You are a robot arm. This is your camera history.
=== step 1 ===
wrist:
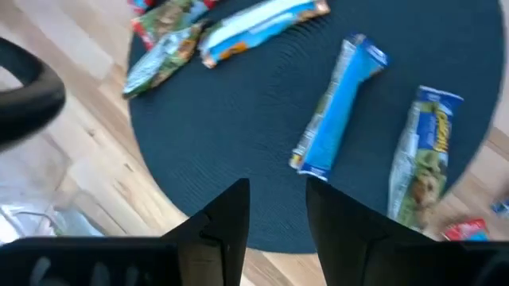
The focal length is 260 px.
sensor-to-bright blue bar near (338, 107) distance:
239 mm.
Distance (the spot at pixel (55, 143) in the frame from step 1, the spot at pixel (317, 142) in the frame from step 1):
378 mm.
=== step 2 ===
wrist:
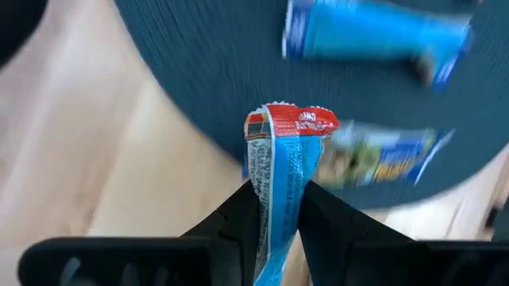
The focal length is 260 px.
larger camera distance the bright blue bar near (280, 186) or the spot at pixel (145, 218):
The spot at pixel (145, 218).
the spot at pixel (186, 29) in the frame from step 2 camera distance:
149 mm.
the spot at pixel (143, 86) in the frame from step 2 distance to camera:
148 mm.
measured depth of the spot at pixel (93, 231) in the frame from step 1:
348 mm.
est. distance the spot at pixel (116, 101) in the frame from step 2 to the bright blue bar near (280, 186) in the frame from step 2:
113 mm.
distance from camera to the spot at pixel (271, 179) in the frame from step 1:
280 mm.
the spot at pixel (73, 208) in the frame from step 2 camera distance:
145 mm.
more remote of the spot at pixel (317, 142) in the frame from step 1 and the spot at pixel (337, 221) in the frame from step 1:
The spot at pixel (317, 142) in the frame from step 1.
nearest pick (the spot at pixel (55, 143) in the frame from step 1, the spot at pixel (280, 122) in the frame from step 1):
The spot at pixel (280, 122) in the frame from step 1.
